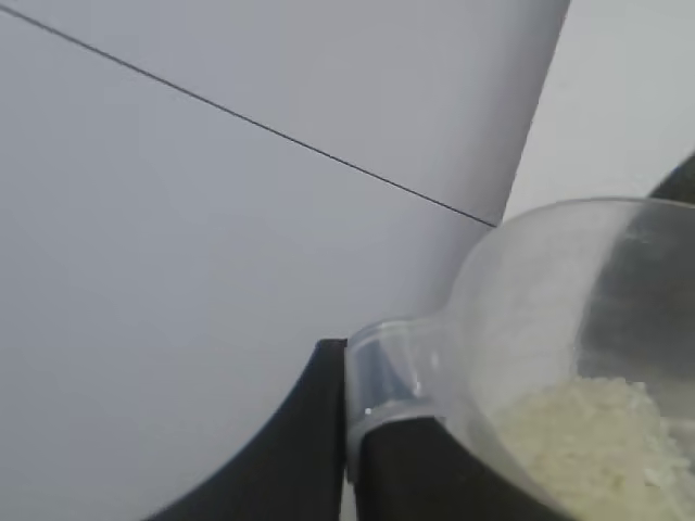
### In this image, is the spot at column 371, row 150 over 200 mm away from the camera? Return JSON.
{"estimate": true}

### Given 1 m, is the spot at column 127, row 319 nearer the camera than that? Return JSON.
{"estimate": true}

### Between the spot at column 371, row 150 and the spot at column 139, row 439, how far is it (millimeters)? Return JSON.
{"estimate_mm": 335}

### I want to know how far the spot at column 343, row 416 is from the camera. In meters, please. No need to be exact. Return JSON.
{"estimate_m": 0.09}

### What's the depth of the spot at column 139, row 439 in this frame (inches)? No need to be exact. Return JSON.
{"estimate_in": 19}

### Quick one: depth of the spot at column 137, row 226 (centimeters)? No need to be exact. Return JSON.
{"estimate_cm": 47}

